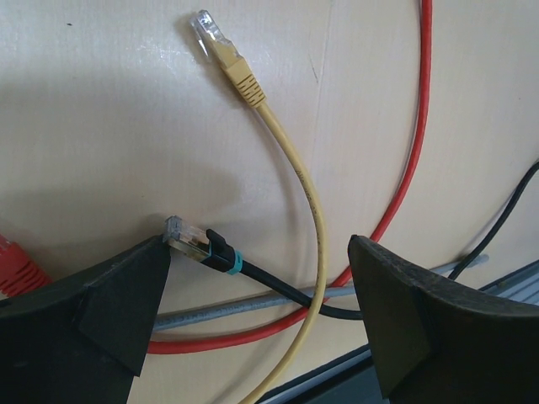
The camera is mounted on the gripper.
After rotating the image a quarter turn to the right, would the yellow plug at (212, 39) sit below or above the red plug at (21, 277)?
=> below
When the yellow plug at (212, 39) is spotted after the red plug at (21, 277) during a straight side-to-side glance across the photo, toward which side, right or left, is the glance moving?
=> right
